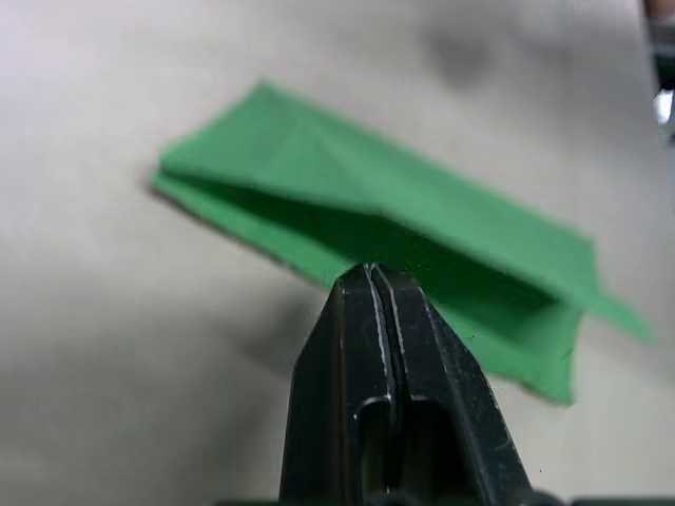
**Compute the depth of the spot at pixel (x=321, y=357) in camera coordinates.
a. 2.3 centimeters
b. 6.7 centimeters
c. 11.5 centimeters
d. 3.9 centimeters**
b

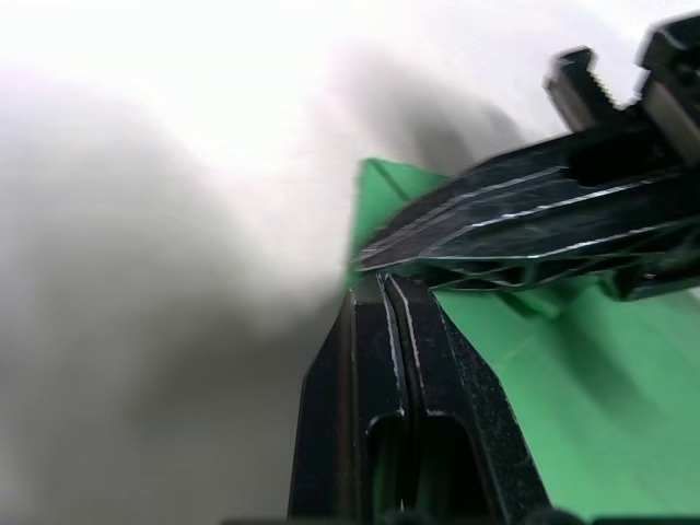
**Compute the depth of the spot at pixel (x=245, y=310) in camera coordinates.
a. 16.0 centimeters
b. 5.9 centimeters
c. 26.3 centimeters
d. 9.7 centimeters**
d

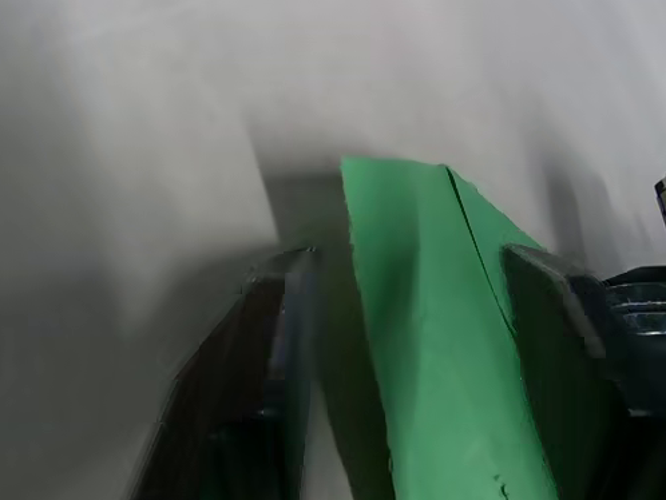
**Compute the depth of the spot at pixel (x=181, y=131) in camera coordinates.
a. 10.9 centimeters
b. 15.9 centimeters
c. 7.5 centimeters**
a

